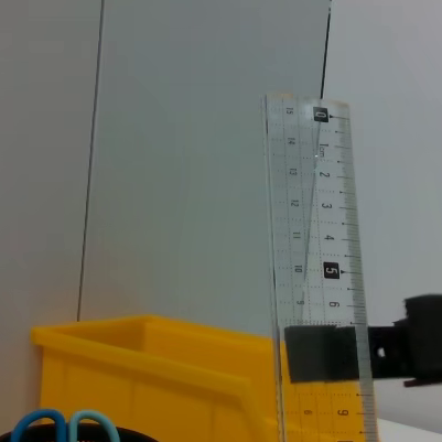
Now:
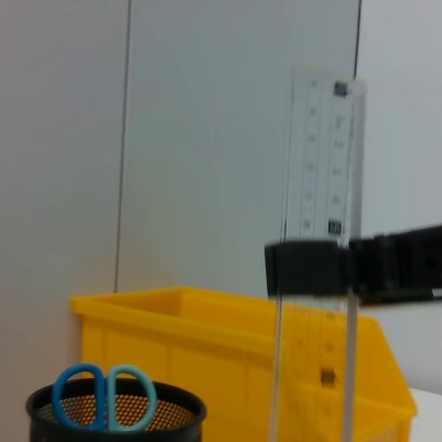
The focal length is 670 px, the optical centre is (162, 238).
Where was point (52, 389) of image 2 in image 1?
[9, 438]
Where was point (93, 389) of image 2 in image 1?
[53, 436]
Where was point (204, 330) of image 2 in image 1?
[170, 367]
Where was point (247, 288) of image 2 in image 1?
[212, 315]
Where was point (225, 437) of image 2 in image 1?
out of view
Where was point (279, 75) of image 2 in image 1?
[248, 101]
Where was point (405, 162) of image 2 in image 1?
[369, 191]
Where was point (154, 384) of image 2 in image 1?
[118, 430]
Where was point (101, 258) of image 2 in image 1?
[64, 286]
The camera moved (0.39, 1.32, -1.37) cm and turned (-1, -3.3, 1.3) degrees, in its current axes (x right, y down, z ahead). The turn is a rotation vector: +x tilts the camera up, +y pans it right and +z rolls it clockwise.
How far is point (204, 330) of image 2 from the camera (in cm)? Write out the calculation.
Match in image 1: (170, 367)
Lens distortion: small
Without the rotation = (170, 367) rotated by (1, 3.3, -1.3) degrees = (211, 355)
Shift in y = 355 - 330 = 25 px
Pixels from centre = 355 - 238 = 117 px
Depth = (focal length * move down - pixels from centre * move ahead) / shift = (670 * 1.32 - 117 * (-1.37)) / 25 = (884.4 - (-160.29)) / 25 = 1044.69 / 25 = 41.8 cm
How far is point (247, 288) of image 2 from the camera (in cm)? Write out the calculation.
Match in image 1: (212, 315)
Lens distortion: small
Without the rotation = (212, 315) rotated by (1, 3.3, -1.3) degrees = (252, 302)
Shift in y = 302 - 288 = 14 px
Pixels from centre = 302 - 238 = 64 px
Depth = (focal length * move down - pixels from centre * move ahead) / shift = (670 * 1.32 - 64 * (-1.37)) / 14 = (884.4 - (-87.68)) / 14 = 972.08 / 14 = 69.4 cm
